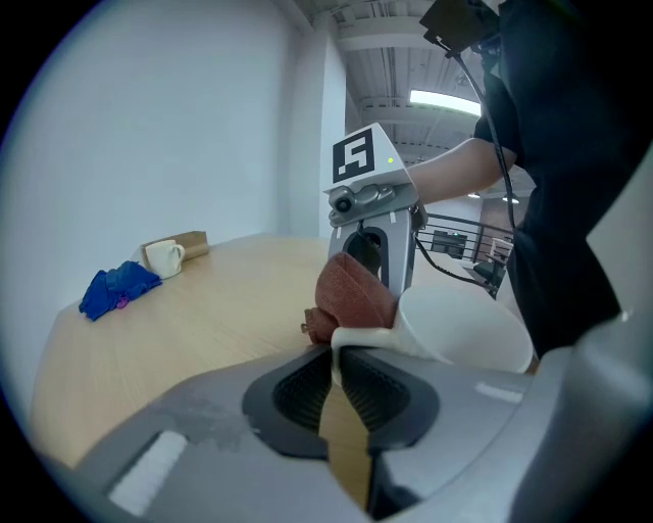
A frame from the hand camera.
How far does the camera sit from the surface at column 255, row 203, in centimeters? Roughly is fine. Maybe 77 centimeters.
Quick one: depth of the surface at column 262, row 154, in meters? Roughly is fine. Estimated at 0.72 meters.
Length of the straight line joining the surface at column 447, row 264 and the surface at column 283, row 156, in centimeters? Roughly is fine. 107 centimeters
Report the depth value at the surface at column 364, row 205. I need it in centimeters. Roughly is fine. Close to 14 centimeters.
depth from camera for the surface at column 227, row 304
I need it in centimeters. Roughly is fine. It's roughly 23 centimeters from the lens.
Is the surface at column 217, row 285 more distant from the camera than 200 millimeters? Yep
